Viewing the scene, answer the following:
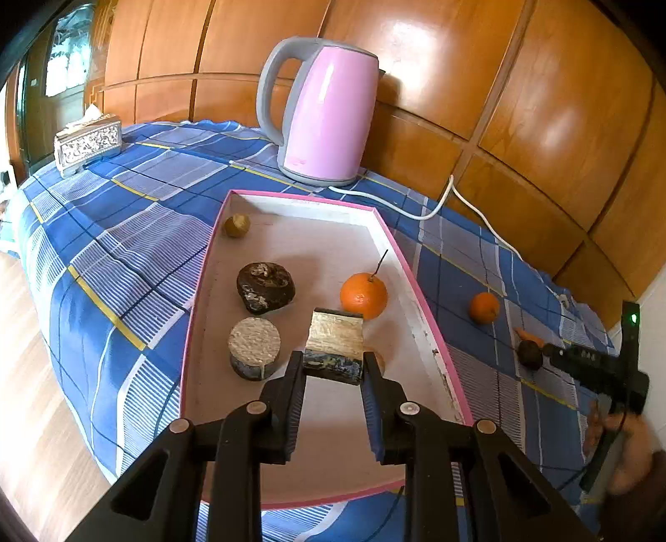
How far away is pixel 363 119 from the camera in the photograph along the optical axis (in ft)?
1.17

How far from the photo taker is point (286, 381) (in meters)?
0.09

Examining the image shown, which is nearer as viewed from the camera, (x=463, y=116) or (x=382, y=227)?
(x=382, y=227)

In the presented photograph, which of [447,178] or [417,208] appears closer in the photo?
[417,208]

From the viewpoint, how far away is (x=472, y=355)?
237 mm

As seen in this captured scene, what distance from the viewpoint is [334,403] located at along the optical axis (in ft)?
0.53

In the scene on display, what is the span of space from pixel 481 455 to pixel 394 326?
0.592 feet

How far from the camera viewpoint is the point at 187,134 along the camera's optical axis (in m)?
0.51

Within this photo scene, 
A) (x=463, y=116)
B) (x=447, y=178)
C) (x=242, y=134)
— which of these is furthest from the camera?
(x=242, y=134)

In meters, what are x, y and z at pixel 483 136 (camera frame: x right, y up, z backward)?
(0.311, 0.288, -0.417)

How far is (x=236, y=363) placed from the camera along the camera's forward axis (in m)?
0.15

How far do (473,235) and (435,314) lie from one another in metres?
0.29

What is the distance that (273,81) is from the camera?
297 mm

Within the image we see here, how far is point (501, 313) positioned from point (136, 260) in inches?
18.21

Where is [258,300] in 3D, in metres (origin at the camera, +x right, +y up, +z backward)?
(-0.057, -0.022, -0.190)

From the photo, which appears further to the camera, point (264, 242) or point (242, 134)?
point (242, 134)

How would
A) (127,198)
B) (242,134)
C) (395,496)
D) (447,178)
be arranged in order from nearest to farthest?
(395,496) → (127,198) → (447,178) → (242,134)

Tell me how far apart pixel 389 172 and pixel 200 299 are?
0.50 meters

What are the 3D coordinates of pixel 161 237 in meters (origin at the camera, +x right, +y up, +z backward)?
(-0.187, 0.040, -0.236)

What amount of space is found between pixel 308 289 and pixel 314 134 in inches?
10.00

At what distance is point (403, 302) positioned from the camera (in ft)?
0.81

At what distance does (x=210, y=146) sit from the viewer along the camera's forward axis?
18.25 inches

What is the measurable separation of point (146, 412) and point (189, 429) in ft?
0.39
